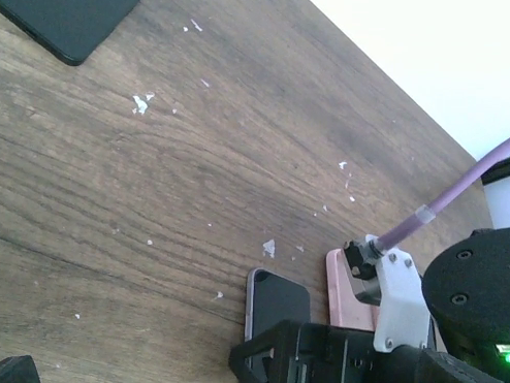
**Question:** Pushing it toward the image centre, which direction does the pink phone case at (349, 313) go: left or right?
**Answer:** left

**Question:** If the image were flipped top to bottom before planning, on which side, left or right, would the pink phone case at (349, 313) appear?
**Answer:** right

